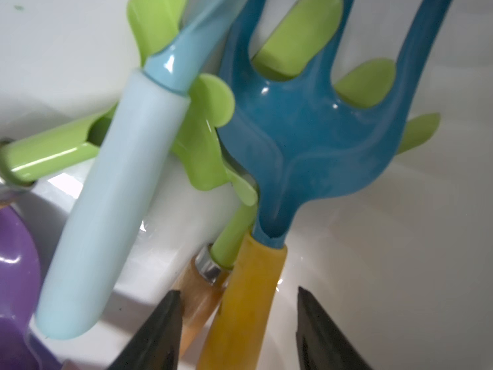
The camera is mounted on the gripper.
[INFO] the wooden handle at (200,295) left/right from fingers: left by 0.017 m
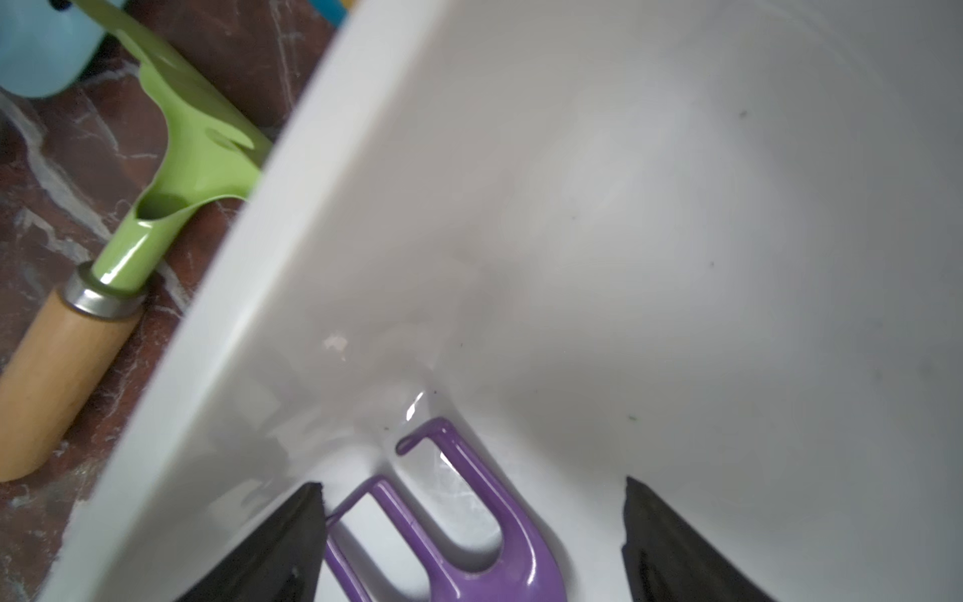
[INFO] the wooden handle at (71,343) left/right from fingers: left by 0.133 m
